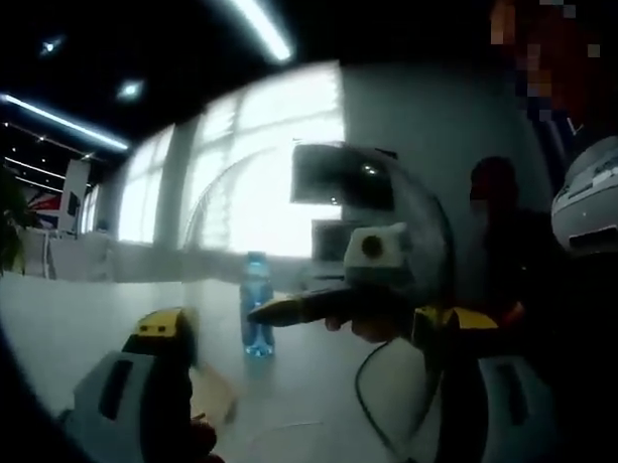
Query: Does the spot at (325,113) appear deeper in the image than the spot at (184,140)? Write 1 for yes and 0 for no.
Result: 0
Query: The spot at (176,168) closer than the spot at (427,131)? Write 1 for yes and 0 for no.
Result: 0
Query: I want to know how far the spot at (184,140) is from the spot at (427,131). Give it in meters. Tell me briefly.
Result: Best guess: 2.90m.
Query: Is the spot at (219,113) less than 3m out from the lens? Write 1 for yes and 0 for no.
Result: 1
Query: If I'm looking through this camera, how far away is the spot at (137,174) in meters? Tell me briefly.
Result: It's roughly 2.92m from the lens.
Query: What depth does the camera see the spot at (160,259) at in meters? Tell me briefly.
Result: I'd estimate 2.22m.
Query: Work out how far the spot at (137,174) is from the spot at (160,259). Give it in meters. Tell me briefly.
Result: Close to 2.06m.
